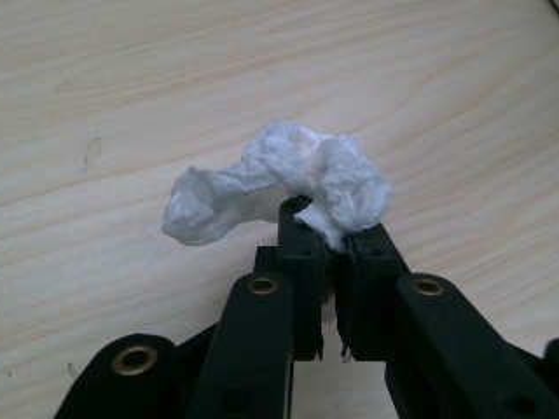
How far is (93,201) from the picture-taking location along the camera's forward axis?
0.147 meters

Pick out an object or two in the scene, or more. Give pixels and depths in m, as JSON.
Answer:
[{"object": "paper wad", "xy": [273, 178], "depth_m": 0.103}]

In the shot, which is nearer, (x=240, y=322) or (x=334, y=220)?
(x=240, y=322)

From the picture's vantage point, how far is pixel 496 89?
174 mm

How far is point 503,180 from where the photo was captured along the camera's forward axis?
0.505 feet

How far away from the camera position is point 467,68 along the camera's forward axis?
17.9cm

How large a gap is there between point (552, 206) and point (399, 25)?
0.113 metres

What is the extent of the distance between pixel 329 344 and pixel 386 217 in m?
0.054

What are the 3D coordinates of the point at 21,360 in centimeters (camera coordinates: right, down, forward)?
(-8.2, 4.8, 12.3)

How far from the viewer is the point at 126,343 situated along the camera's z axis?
6.3cm

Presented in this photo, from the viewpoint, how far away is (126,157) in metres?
0.155

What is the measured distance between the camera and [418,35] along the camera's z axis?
188 mm

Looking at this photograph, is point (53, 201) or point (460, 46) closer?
point (53, 201)

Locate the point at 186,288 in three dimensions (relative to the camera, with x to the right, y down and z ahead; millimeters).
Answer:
(-32, 28, 133)

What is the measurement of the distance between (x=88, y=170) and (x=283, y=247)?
105mm

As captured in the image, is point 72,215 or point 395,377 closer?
point 395,377

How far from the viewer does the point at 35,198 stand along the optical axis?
0.481ft
